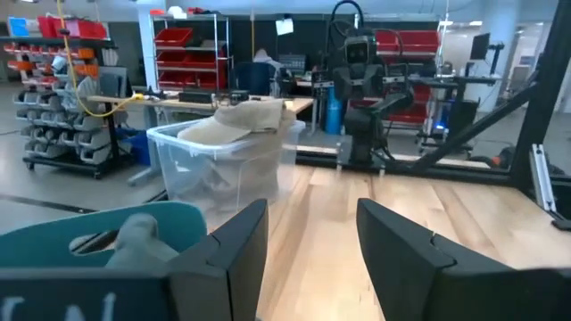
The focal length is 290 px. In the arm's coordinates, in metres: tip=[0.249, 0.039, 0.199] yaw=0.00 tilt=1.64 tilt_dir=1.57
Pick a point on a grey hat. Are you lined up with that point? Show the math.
Grey hat: at (134, 234)
Going straight down, the gripper lands: below the image
Gap right in the image ≈ -0.118 m
Gap up in the image ≈ 0.084 m
Image right, in the arm's axes = (cos(yaw), sin(yaw)) = (cos(0.00), sin(0.00)) = (1.000, 0.000)
Image up, in the arm's axes = (-sin(yaw), cos(yaw)) = (0.000, 1.000)
Move = gap right × image right + gap up × image up = -0.118 × (1.000, 0.000) + 0.084 × (0.000, 1.000) = (-0.118, 0.084) m
Target = tip + move = (0.249, 0.039) + (-0.118, 0.084) = (0.131, 0.123) m
Length of the move = √((-0.118)² + 0.084²) = 0.145 m
Lined up (within 0.02 m)? 0.145 ≥ 0.02, so no
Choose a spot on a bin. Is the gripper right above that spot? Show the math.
Bin: at (224, 165)
Going straight down, the gripper lands: below the image
Gap right in the image ≈ -0.100 m
Gap up in the image ≈ 0.306 m
Image right, in the arm's axes = (cos(yaw), sin(yaw)) = (cos(0.00), sin(0.00)) = (1.000, 0.000)
Image up, in the arm's axes = (-sin(yaw), cos(yaw)) = (0.000, 1.000)
Move = gap right × image right + gap up × image up = -0.100 × (1.000, 0.000) + 0.306 × (0.000, 1.000) = (-0.100, 0.306) m
Target = tip + move = (0.249, 0.039) + (-0.100, 0.306) = (0.149, 0.345) m
Length of the move = √((-0.100)² + 0.306²) = 0.322 m
Lined up (within 0.02 m)? 0.322 ≥ 0.02, so no
